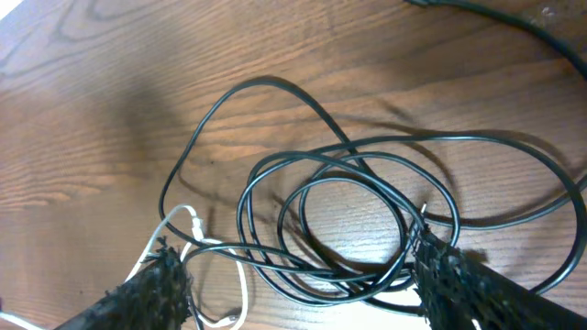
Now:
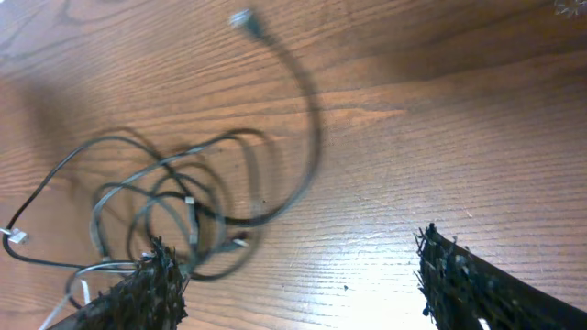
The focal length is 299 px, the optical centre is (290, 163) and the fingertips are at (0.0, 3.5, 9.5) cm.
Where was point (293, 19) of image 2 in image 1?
[279, 34]
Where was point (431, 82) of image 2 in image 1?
[412, 91]
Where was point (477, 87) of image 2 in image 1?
[456, 95]
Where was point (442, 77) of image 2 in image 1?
[422, 86]
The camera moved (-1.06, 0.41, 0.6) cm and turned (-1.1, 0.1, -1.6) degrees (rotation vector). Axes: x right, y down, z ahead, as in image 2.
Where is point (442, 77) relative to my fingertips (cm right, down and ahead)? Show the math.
In image 1: (422, 86)
Lens distortion: small
Corrected for the turn = (422, 86) rotated by (1.1, -0.1, 1.6) degrees = (424, 84)
Disparity in x = 424 − 442 = -18 px
Pixels from centre = 424 − 290 = 134 px
Depth = (focal length × move right − pixels from centre × move ahead) ÷ disparity = (299 × (-1.06) − 134 × 0.6) ÷ (-18) = (-316.94 − 80.4) ÷ (-18) = -397.34 ÷ (-18) = 22.1 cm
Right of the camera = (x − centre x) × depth ÷ focal length = (442 − 290) × 22.1 ÷ 299 = 11.2 cm
Down from the camera = (y − centre y) × depth ÷ focal length = (77 − 163) × 22.1 ÷ 299 = -6.4 cm
Offset = (right, down, depth) − fingertips = (11.2, -6.4, 22.1) − (0.0, 3.5, 9.5) = (11.2, -9.9, 12.6) cm
Between the fingers? no
